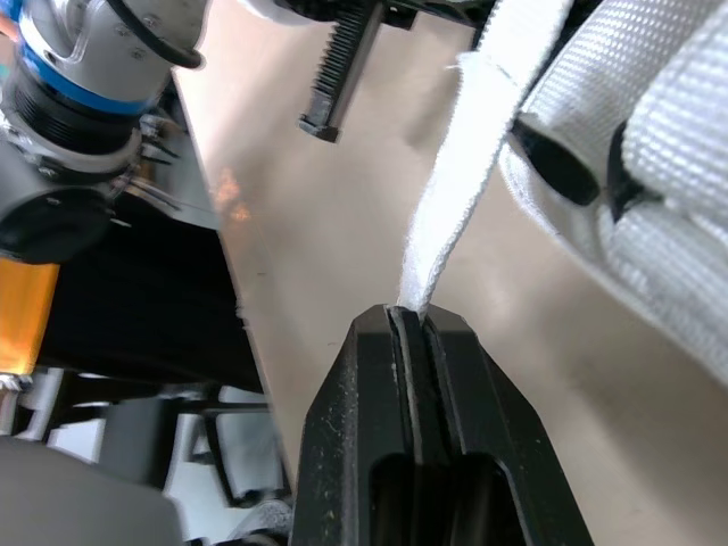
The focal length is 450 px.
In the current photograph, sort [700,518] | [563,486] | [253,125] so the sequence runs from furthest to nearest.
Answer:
[253,125], [700,518], [563,486]

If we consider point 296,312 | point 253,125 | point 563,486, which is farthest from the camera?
point 253,125

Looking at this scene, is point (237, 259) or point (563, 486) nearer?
point (563, 486)

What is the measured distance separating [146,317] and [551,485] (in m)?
0.865

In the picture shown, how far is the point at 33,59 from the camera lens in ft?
0.639

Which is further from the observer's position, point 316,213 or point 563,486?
point 316,213

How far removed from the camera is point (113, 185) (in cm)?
25.2

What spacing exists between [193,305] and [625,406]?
821 millimetres

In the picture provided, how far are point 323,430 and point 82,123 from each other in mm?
216

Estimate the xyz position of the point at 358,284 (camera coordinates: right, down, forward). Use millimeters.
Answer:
(-2, 4, 195)

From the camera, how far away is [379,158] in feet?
0.684

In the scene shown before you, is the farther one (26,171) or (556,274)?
(26,171)

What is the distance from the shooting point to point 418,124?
195 millimetres

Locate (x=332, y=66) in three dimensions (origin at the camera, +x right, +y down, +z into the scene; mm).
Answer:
(-10, -72, 151)

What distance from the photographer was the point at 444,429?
0.060 metres

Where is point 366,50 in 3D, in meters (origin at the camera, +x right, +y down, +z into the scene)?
(0.002, -0.078, 0.153)

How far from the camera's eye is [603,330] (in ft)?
0.394

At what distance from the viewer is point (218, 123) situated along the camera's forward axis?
0.355 metres

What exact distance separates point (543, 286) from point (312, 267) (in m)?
0.118

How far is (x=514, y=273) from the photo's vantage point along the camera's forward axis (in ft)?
0.470

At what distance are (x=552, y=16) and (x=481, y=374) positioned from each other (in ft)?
0.176

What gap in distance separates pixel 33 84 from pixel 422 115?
17.8 cm

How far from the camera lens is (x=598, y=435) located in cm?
11.5
